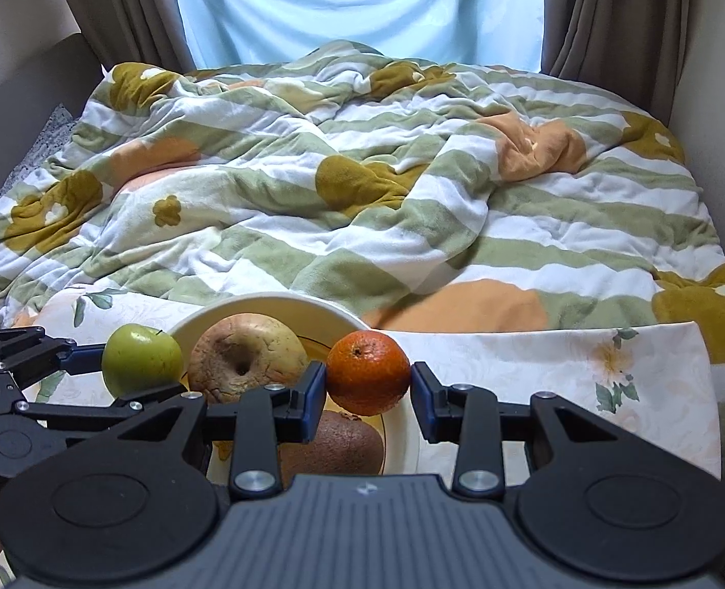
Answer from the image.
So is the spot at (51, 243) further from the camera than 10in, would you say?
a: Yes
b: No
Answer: a
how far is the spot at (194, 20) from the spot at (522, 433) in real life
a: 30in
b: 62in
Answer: b
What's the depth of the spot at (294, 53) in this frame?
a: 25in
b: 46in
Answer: b
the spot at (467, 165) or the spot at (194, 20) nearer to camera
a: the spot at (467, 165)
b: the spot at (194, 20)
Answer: a
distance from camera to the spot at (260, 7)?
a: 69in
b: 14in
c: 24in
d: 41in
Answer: d
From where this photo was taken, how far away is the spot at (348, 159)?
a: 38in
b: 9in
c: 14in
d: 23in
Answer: d
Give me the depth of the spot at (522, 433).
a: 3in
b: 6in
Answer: a
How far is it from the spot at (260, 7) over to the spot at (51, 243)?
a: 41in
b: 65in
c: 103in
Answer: a
